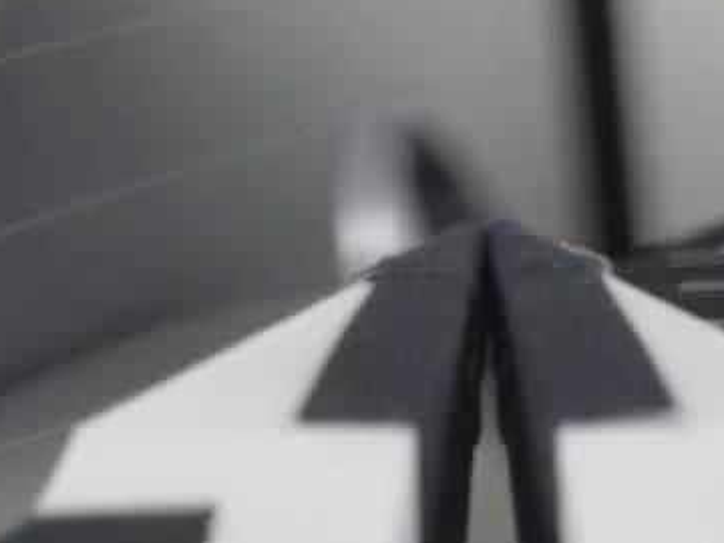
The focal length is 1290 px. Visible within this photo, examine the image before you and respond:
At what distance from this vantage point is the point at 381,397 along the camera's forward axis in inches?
2.97

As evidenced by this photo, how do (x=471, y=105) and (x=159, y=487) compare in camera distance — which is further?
(x=471, y=105)

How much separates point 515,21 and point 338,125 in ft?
0.258

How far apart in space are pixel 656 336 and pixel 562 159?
39.0 cm

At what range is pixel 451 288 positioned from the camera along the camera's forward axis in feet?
0.320

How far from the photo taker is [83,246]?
1.245 feet

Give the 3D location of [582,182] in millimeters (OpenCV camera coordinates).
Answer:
(82, -33, 474)

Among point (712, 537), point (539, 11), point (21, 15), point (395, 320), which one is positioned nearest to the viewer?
point (712, 537)

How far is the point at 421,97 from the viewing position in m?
0.429

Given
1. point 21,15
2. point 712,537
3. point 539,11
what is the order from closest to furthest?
point 712,537 → point 21,15 → point 539,11

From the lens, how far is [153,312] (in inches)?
15.71

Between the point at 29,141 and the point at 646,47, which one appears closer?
the point at 29,141

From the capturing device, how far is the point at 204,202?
397 millimetres

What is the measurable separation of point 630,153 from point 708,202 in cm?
4.8

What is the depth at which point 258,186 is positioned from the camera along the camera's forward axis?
0.405m

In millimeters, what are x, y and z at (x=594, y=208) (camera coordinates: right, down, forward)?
(87, -24, 475)

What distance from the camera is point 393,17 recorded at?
0.415 m

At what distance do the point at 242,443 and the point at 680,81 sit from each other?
0.439m

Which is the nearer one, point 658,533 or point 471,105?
point 658,533

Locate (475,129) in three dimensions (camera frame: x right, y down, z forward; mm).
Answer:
(39, -49, 444)

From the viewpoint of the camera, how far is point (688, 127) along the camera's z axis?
48.7 centimetres
